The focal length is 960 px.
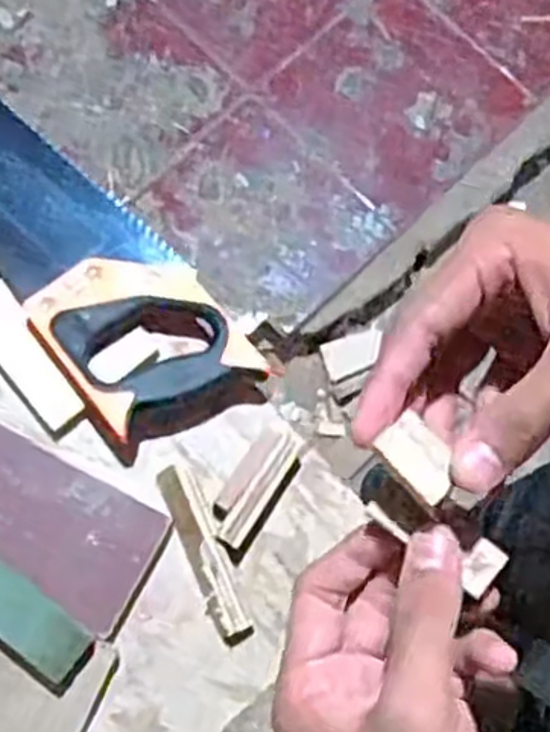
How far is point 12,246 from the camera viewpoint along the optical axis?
0.714m

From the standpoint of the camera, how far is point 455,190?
138.1 cm

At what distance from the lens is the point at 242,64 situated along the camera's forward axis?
1.407m

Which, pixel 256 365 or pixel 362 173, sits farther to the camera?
pixel 362 173

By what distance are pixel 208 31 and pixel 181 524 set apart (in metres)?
0.969

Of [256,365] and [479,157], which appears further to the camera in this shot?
[479,157]

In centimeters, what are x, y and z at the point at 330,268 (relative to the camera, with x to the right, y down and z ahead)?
(8.0, -14.1, 137.1)

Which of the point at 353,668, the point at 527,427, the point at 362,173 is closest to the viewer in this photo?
the point at 527,427

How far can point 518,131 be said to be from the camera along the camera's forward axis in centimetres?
143.6

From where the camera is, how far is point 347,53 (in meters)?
1.420

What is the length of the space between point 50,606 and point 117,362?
0.609 ft

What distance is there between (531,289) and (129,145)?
1147 millimetres

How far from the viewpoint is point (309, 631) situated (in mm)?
363

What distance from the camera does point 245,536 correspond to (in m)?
0.674

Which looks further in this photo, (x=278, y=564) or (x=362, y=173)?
(x=362, y=173)

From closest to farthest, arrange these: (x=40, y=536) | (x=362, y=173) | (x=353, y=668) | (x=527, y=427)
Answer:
(x=527, y=427)
(x=353, y=668)
(x=40, y=536)
(x=362, y=173)

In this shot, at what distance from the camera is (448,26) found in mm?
1434

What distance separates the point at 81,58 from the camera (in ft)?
4.673

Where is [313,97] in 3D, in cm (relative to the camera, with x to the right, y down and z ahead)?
(5.7, -39.6, 140.4)

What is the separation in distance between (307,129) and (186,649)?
91.4 centimetres

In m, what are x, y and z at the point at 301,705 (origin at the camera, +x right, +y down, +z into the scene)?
(0.009, 0.120, 0.345)

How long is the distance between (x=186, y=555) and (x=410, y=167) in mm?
861

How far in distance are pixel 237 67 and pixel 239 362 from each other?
85.4 centimetres
